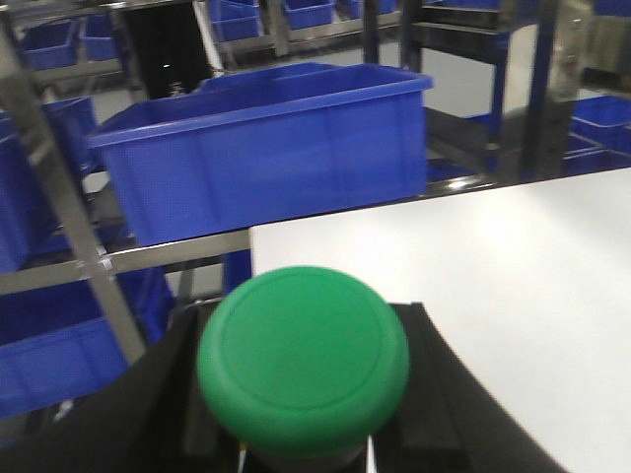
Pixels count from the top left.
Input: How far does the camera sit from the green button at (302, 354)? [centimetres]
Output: 8.1 centimeters
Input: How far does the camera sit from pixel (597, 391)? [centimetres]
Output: 37.9 centimeters
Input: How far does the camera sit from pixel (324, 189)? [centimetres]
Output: 70.8 centimeters
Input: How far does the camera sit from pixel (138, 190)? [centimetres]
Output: 67.3 centimeters
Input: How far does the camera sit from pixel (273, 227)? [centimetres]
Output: 61.6 centimeters
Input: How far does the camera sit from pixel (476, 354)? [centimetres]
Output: 42.3 centimeters
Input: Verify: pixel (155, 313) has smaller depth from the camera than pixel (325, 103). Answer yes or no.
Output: no
